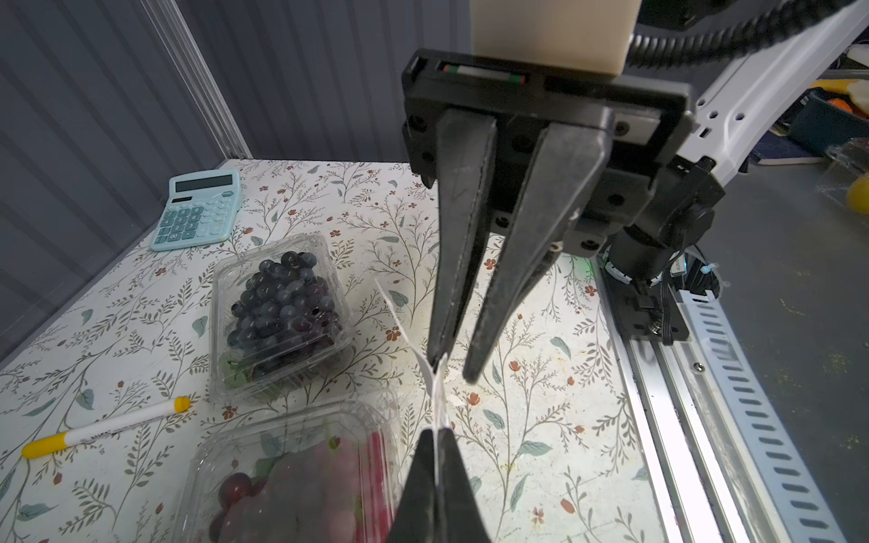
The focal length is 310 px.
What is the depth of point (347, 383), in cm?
32.8
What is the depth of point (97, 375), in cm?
34.9
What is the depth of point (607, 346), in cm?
33.9
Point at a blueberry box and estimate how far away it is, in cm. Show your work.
Position in the image: (279, 306)
Endpoints: (210, 337), (344, 300)
Size in pixels = sqrt((344 - 210)^2 + (337 - 300)^2) = 139 px
Actual size ≈ 14.0 cm
Depth = focal length * actual size / size in pixels = 310 * 14.0 / 139 = 31.2 cm
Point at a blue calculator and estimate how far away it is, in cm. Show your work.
Position in the image: (203, 202)
Endpoints: (162, 214), (240, 202)
Size in pixels = sqrt((240 - 162)^2 + (214 - 202)^2) = 79 px
Actual size ≈ 12.6 cm
Depth = focal length * actual size / size in pixels = 310 * 12.6 / 79 = 49.4 cm
